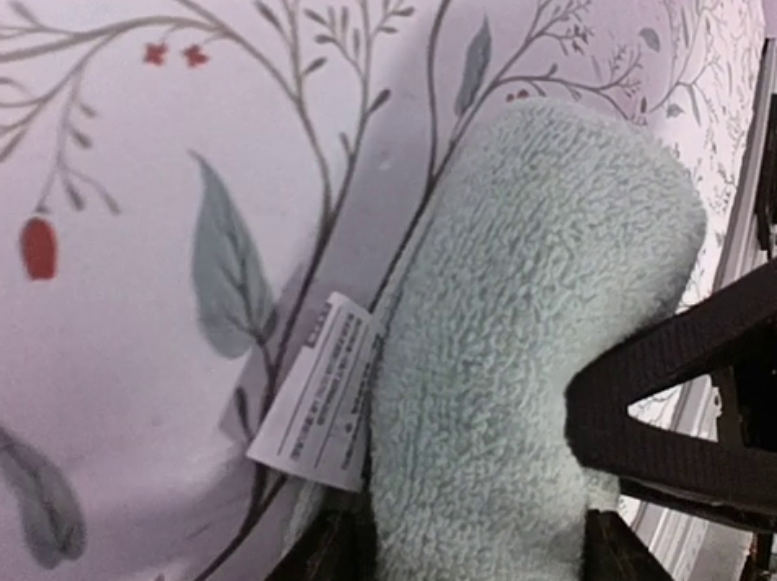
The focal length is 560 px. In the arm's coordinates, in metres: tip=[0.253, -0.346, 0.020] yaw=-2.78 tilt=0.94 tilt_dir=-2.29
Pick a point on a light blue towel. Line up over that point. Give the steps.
Light blue towel: pixel (559, 240)
Spot straight below the gripper: (467, 536)
Error right in the image ~ 0.010 m
Error up in the image ~ 0.054 m
Image right, in the arm's axes = (cos(yaw), sin(yaw)) = (cos(-2.78), sin(-2.78)) = (-0.935, -0.354)
Image up, in the arm's axes = (-sin(yaw), cos(yaw)) = (0.354, -0.935)
Move = error right * image right + error up * image up = 0.010 * (-0.935, -0.354) + 0.054 * (0.354, -0.935) = (0.010, -0.054) m
Target = tip + move = (0.253, -0.346) + (0.010, -0.054) = (0.263, -0.400) m
Length of the move = sqrt(0.010**2 + (-0.054)**2) = 0.055 m
Lined up already (within 0.02 m)? 0.055 >= 0.02, so no
